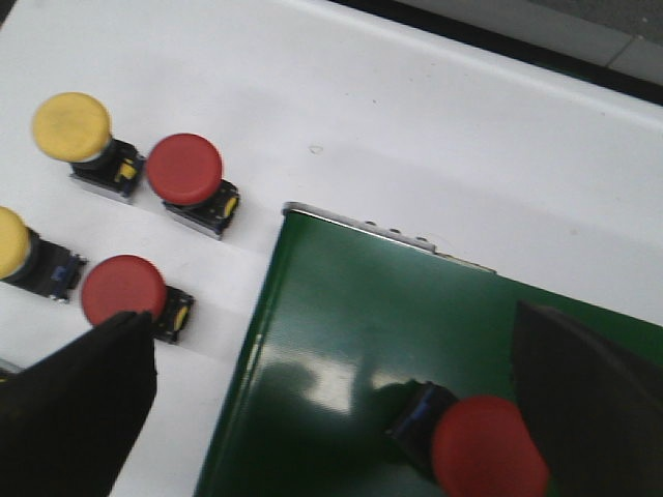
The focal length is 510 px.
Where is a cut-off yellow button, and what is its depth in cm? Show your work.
Position in the image: (11, 243)
Edge pixels: (16, 213), (16, 272)
Apparent size = 272 - 213 = 59 px
Physical size ≈ 2.8 cm
Depth = focal length * physical size / apparent size = 510 * 2.8 / 59 = 24.2 cm
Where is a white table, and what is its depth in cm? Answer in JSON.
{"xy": [414, 115], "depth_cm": 35.7}
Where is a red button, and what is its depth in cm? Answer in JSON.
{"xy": [487, 448], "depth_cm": 17.6}
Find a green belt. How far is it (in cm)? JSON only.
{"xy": [342, 343], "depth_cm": 24.3}
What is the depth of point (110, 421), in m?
0.082
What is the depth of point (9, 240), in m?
0.237
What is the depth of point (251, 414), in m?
0.231
